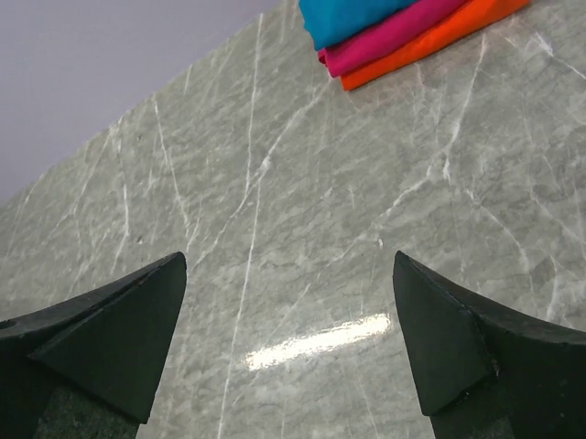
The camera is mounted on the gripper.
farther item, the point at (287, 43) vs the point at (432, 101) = point at (287, 43)
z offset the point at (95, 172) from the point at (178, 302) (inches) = 20.6
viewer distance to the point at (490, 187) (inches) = 12.3
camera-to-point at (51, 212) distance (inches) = 27.6
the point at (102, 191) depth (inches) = 24.8
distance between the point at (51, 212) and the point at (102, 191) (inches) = 6.3
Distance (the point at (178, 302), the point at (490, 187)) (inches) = 11.1
